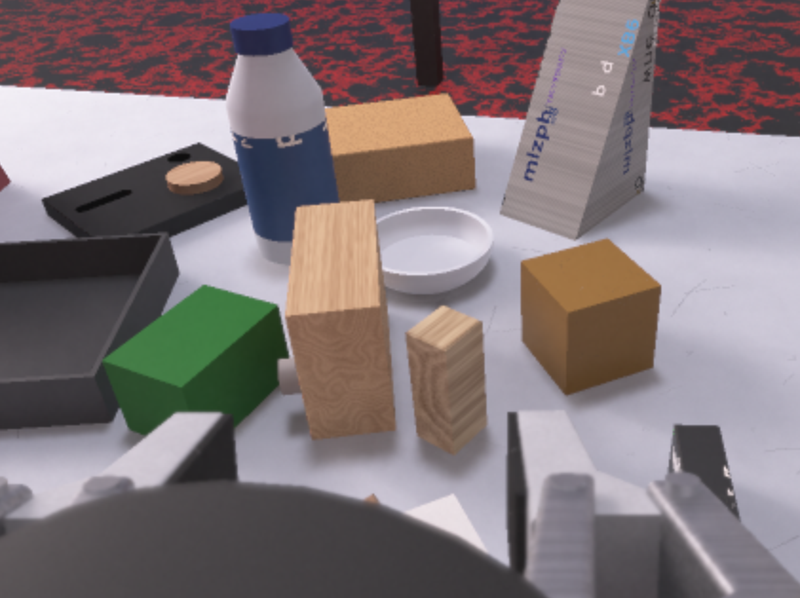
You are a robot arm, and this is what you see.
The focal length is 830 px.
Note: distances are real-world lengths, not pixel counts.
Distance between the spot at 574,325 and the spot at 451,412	66 mm
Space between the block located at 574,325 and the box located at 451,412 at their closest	40 mm
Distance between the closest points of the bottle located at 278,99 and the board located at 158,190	41 mm
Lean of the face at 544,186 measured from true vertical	28 degrees
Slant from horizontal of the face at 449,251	0 degrees
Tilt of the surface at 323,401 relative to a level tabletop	90 degrees
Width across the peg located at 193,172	35 mm
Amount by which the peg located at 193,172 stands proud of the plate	7 mm
